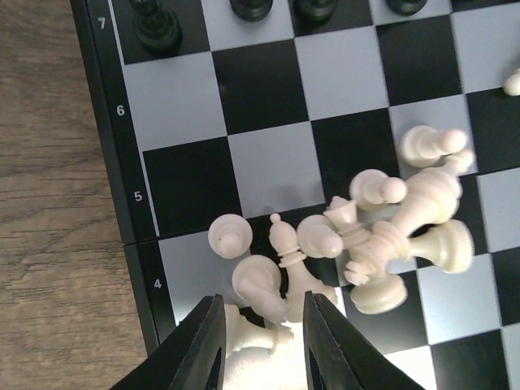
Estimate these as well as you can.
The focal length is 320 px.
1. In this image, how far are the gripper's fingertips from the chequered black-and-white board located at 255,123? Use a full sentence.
Distance from the claw tips to the chequered black-and-white board is estimated at 7 cm.
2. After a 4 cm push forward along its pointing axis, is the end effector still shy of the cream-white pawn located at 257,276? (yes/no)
no
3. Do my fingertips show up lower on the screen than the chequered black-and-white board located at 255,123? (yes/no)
Yes.
